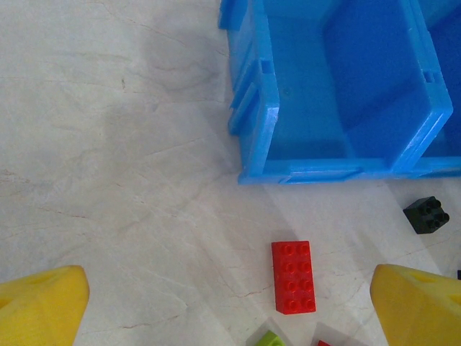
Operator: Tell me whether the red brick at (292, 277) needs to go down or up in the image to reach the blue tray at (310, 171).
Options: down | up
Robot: up
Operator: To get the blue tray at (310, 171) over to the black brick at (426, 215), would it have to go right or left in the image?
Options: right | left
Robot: right
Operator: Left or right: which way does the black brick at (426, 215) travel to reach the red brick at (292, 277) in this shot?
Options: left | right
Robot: left
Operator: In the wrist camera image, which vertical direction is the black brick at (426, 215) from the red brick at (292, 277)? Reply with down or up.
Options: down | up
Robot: up
